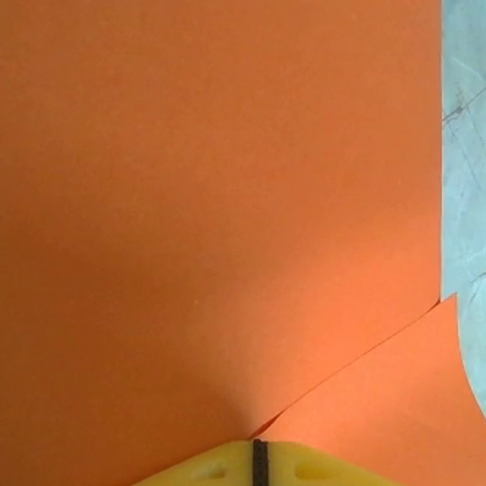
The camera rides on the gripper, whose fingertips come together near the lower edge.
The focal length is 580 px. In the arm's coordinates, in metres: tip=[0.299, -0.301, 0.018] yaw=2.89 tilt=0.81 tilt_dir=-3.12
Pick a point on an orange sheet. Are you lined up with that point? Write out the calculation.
Orange sheet: pixel (115, 156)
Spot straight below the gripper: (242, 462)
Gap right in the picture: about -0.020 m
Gap up in the picture: about 0.052 m
Picture right, in the arm's axes = (cos(yaw), sin(yaw)) = (cos(2.89), sin(2.89)) = (-0.969, 0.249)
Picture up, in the arm's axes = (-sin(yaw), cos(yaw)) = (-0.249, -0.969)
Move = gap right * picture right + gap up * picture up = -0.020 * (-0.969, 0.249) + 0.052 * (-0.249, -0.969) = (0.006, -0.055) m
Goal = tip + move = (0.299, -0.301) + (0.006, -0.055) = (0.305, -0.356) m
Length of the move = sqrt(0.006^2 + (-0.055)^2) = 0.055 m
Lined up (within 0.02 m)? 0.055 >= 0.02, so no
